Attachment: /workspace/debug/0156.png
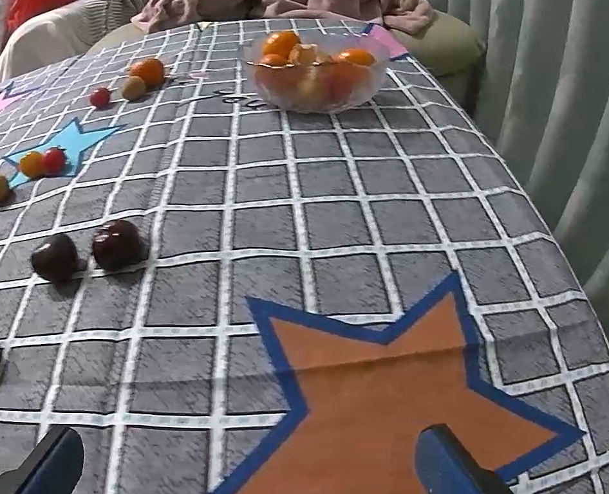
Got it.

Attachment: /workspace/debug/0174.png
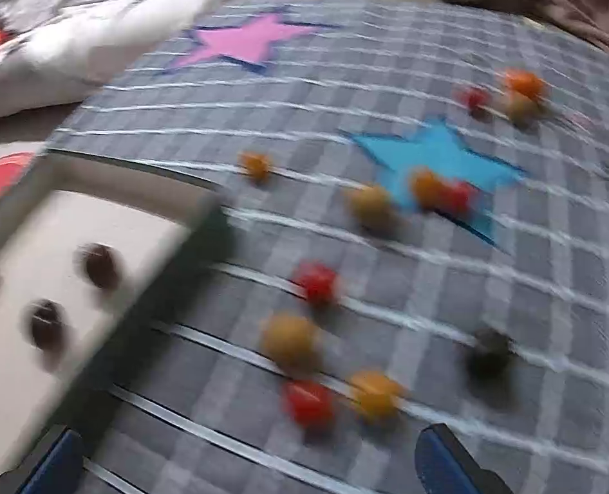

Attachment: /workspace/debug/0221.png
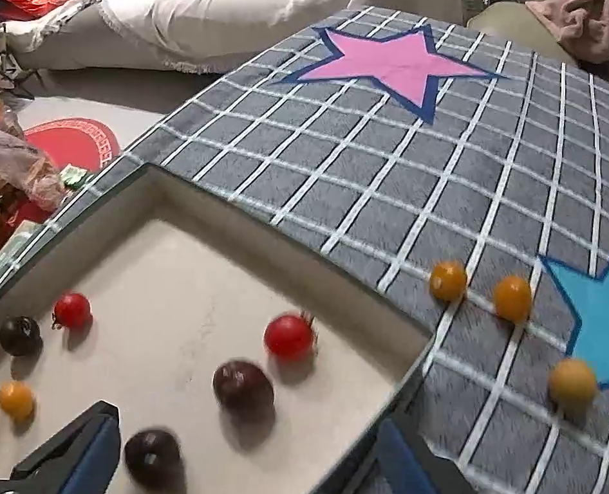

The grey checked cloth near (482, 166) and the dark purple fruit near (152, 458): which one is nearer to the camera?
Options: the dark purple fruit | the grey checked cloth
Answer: the dark purple fruit
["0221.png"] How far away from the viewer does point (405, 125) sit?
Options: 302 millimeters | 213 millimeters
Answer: 302 millimeters
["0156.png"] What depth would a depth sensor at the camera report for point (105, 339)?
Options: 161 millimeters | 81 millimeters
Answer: 161 millimeters
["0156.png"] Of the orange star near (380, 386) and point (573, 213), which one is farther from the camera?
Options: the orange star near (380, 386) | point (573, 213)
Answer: point (573, 213)
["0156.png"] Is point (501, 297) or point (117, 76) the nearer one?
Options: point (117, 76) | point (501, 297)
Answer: point (501, 297)
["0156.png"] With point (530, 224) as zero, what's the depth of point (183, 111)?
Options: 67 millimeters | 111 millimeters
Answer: 111 millimeters
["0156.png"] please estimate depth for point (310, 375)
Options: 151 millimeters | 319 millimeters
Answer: 151 millimeters
